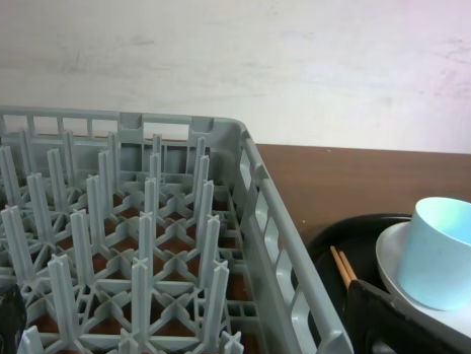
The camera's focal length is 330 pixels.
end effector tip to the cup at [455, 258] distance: 279 mm
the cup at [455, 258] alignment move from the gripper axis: 219 mm right, 99 mm down
